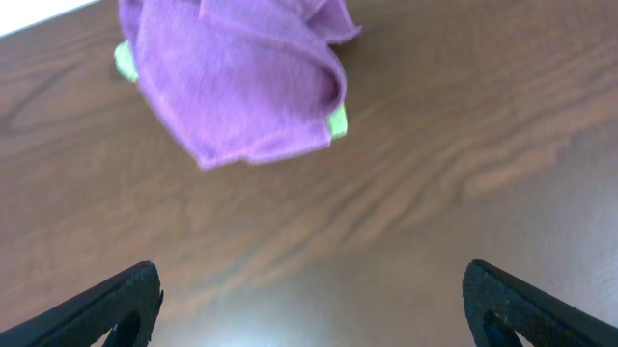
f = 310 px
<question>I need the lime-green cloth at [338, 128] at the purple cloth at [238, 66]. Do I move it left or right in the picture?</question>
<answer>Left.</answer>
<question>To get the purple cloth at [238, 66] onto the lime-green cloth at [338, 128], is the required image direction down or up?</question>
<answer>Down.</answer>
